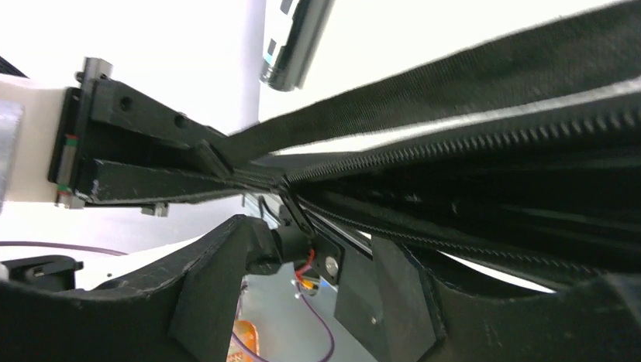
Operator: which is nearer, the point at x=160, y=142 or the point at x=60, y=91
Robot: the point at x=60, y=91
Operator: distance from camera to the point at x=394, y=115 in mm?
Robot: approximately 101 millimetres
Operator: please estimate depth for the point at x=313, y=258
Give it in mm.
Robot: approximately 572 millimetres
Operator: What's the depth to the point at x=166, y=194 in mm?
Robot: approximately 193 millimetres
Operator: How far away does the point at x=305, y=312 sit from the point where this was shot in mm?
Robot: approximately 617 millimetres
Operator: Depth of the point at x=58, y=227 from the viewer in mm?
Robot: approximately 620 millimetres
